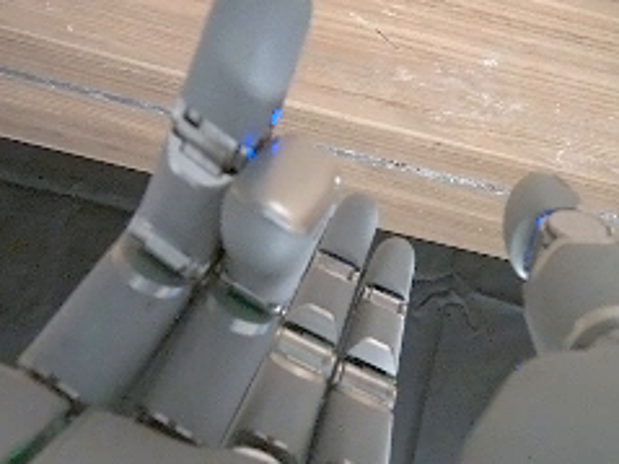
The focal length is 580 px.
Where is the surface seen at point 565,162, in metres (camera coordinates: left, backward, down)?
(-0.181, -0.419, -0.043)

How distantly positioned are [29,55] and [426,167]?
1.058 feet

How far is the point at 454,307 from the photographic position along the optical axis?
751 mm

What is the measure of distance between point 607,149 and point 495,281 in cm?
38.8

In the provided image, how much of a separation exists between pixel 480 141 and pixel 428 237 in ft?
1.06

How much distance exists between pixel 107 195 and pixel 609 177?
22.55 inches

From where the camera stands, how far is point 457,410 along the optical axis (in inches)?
28.89

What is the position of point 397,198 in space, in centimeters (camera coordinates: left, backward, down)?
(-9.1, -60.3, -2.9)

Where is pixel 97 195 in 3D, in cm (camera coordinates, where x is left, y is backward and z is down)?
(27.0, -74.9, -3.9)

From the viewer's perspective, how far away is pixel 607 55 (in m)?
0.29

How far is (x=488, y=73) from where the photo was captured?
13.06 inches

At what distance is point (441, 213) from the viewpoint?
24.53 inches

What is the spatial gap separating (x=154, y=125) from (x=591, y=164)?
14.76 inches

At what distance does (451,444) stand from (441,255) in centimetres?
22.8

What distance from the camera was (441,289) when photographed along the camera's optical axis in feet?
2.47

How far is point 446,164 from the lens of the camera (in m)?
0.48

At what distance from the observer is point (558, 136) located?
387mm

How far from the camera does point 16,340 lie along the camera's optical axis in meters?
0.72
